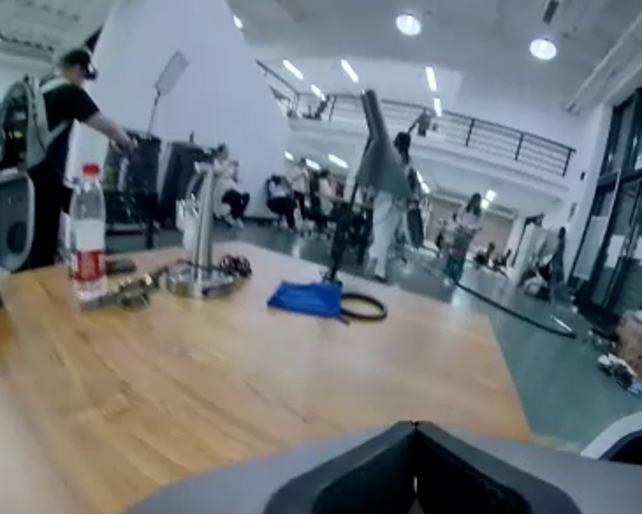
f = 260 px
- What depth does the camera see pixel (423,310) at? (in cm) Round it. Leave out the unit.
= 68
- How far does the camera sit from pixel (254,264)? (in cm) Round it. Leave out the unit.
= 83
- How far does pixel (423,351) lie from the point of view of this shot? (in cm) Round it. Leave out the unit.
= 45
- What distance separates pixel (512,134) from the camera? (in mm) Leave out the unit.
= 4667
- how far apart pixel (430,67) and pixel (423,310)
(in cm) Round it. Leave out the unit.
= 614
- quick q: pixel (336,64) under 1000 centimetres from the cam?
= yes
